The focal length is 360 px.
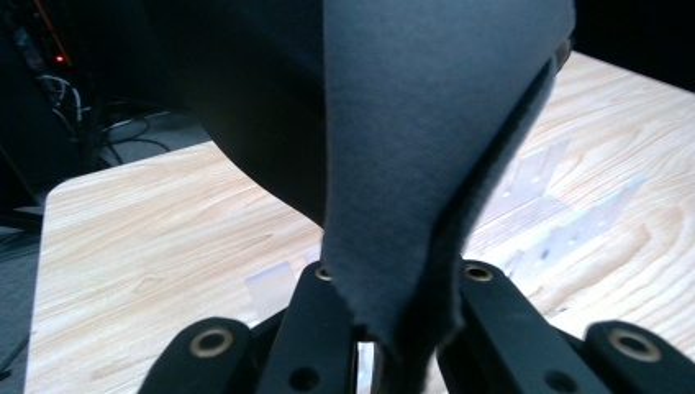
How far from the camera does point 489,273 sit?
0.252ft

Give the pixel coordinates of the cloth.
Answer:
(410, 148)

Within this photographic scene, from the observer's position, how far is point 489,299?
0.068m

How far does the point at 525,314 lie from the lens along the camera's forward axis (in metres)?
0.064

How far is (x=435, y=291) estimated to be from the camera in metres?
0.067

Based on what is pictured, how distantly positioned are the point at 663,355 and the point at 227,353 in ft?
0.224

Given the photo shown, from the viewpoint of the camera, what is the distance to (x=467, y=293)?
70 mm

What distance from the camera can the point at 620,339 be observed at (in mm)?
59

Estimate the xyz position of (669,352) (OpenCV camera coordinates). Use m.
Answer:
(0.050, 0.024, 0.055)

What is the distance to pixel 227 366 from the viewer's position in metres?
0.054

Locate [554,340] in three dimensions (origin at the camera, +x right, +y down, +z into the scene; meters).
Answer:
(0.034, 0.023, 0.058)

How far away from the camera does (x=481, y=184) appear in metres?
0.065
